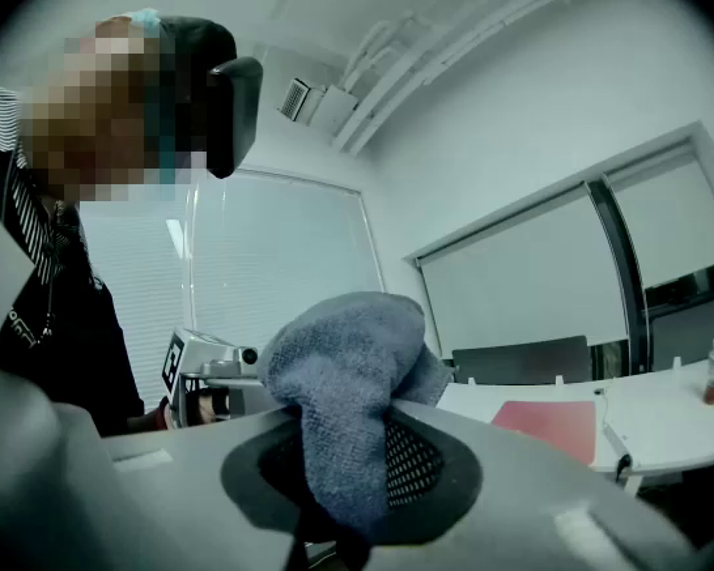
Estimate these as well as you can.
ok so the surface at (417,145) and the surface at (491,258), which one is further away from the camera in this shot
1: the surface at (417,145)
2: the surface at (491,258)
1
In three-dimensional space, how far apart are the surface at (417,145) and the surface at (364,438)?
1: 550 mm
2: 1012 mm
3: 1862 mm
3
Along the viewing direction, how far away is the surface at (398,353)?
1: 195 mm
2: 94 mm
3: 404 mm
4: 45 mm
2
Is the surface at (509,222) more distant from the camera than 500 mm?
1: Yes
2: No
1
